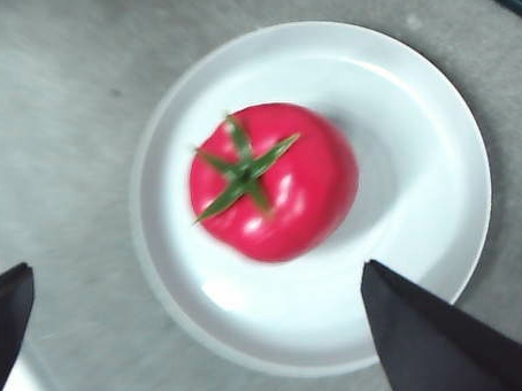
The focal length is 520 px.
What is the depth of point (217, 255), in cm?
29.3
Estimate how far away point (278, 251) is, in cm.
23.6
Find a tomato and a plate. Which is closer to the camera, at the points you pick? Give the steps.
Tomato: pixel (273, 182), depth: about 23.2 cm
Plate: pixel (166, 225), depth: about 30.4 cm
Depths: 23.2 < 30.4
Closer: tomato
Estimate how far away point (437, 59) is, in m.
0.28
